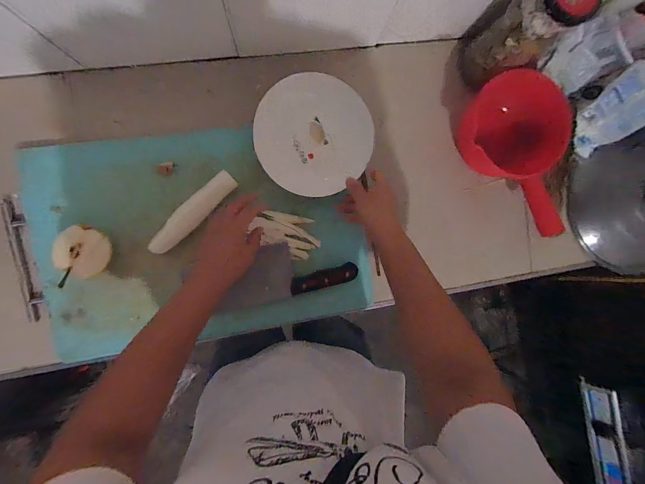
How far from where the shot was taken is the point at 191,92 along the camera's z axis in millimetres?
495

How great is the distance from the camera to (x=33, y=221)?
456 millimetres

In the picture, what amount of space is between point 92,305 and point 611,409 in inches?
54.49

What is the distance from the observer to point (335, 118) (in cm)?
49.1

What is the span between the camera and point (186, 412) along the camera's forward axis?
0.35 m

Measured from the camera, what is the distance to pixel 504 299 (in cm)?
131.7

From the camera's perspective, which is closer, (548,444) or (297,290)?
(297,290)

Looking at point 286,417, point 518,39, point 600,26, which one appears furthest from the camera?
point 600,26

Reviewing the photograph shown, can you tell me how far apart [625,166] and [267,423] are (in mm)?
757

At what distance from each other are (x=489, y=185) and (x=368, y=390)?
17.37 inches

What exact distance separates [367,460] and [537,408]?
57.11 inches

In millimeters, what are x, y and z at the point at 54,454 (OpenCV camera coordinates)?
(-257, 203, 275)

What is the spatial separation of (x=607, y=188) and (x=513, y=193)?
180mm

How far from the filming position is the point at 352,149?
0.50 meters

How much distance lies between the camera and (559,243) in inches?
22.69

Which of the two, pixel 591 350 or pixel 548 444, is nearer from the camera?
pixel 591 350

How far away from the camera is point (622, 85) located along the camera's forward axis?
0.49 meters

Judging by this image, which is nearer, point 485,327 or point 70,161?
point 70,161

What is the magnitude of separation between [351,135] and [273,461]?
457 mm

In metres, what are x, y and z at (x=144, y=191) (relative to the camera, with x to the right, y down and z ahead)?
(-0.291, -0.083, 0.470)

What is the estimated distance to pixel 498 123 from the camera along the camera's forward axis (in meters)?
0.58

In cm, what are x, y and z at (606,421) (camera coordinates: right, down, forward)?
(88.2, 55.7, 89.4)

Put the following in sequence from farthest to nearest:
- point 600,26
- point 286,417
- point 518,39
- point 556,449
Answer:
point 556,449 > point 600,26 > point 518,39 > point 286,417
